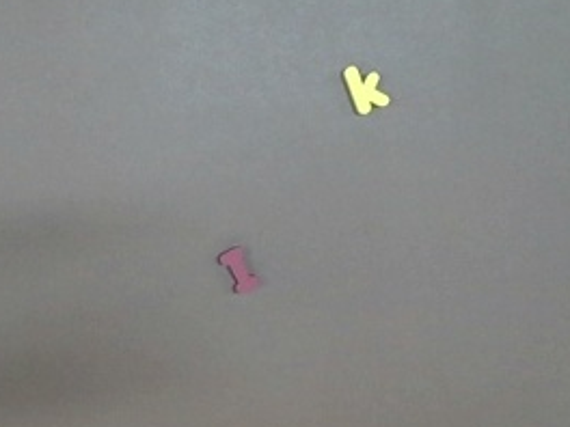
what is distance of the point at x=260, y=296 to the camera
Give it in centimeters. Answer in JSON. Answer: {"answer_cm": 59.5}
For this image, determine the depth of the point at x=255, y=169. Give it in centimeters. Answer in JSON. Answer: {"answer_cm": 58.5}
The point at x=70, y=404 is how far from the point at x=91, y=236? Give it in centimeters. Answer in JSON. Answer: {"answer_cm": 12.3}
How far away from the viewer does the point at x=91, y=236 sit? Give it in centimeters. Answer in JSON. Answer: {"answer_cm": 57.0}
